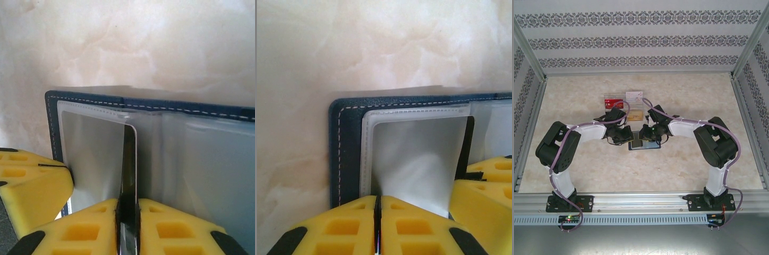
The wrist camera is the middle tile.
Operator: The card holder at pixel (347,154) sideways from the fingers: how far?
Robot: 1.2 centimetres left
Operator: Seen from my wrist camera, is the card holder at pixel (347,154) above or below my line, and how far?
Robot: 2.7 centimetres up
